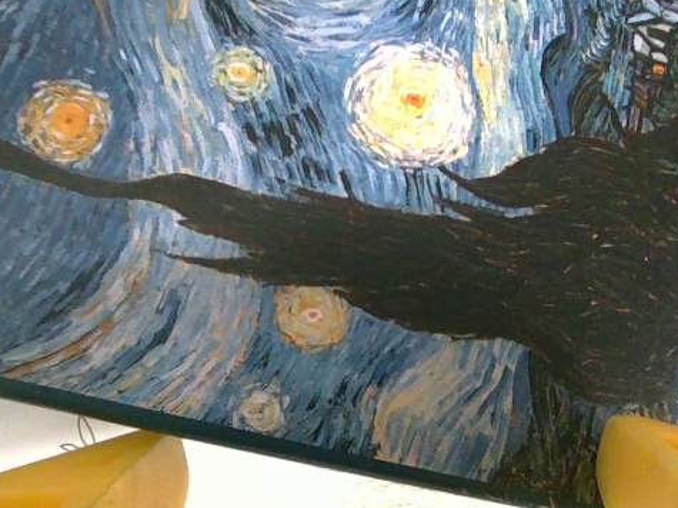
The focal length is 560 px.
Q1. How far does the camera sit from the surface at (391, 503)?
A1. 15.6 cm

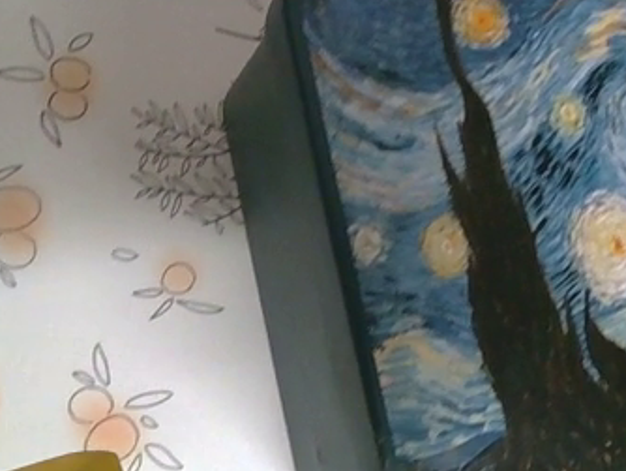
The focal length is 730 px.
Q2. How far does the camera sit from the surface at (550, 188)?
A2. 14.3 cm

